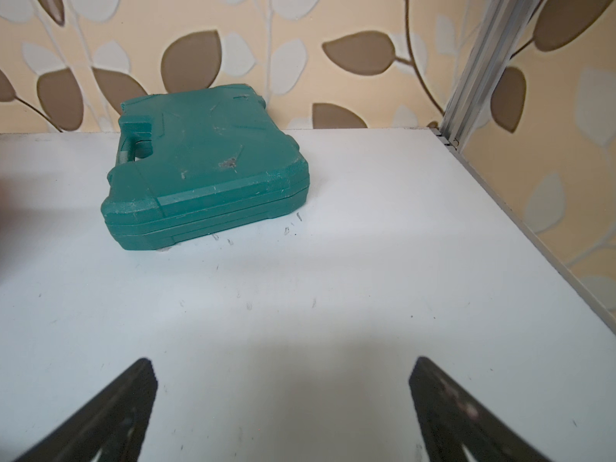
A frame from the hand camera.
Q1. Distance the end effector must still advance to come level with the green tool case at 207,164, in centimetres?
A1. Roughly 19 centimetres

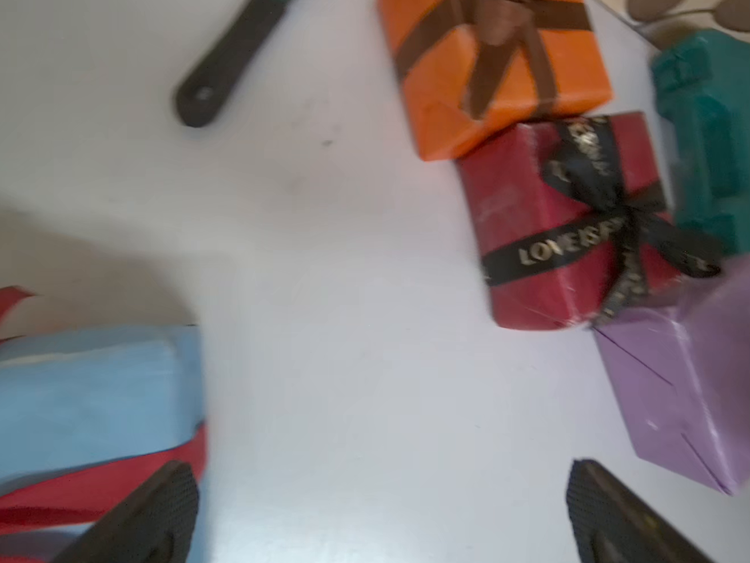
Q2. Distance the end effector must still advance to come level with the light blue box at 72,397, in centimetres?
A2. Roughly 4 centimetres

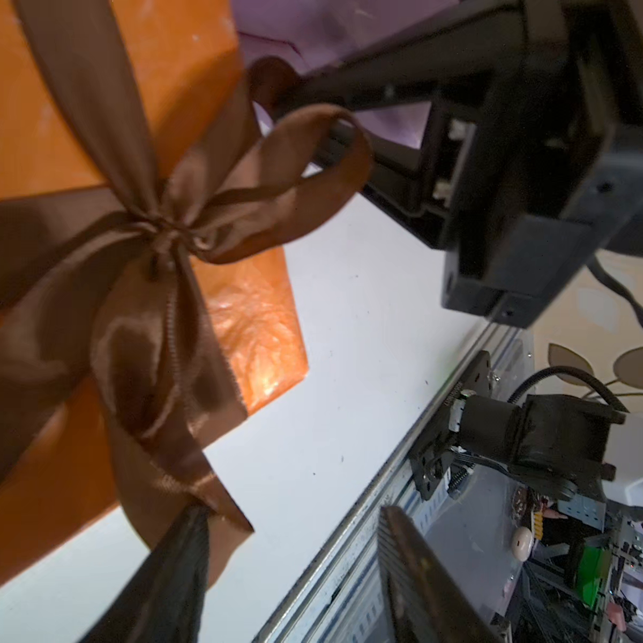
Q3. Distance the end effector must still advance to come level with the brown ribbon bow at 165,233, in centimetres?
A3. Roughly 4 centimetres

